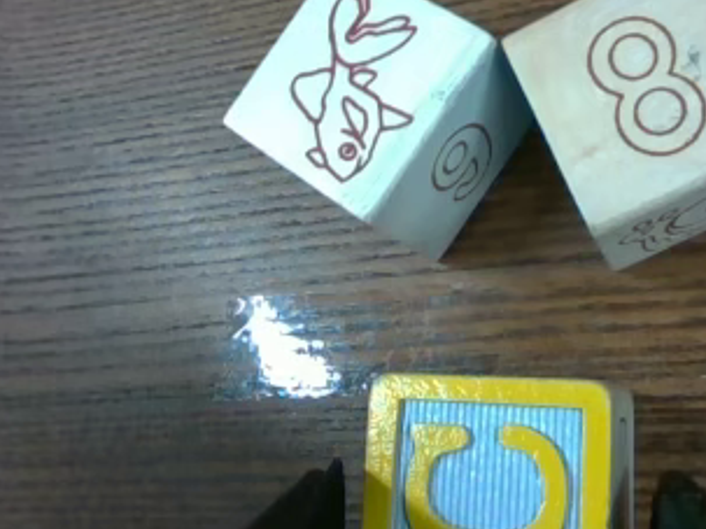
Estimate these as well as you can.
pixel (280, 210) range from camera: 0.141 m
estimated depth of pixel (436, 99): 0.098 m
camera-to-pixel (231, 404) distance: 0.137 m
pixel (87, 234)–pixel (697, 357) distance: 0.116 m
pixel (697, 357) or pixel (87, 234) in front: pixel (697, 357)
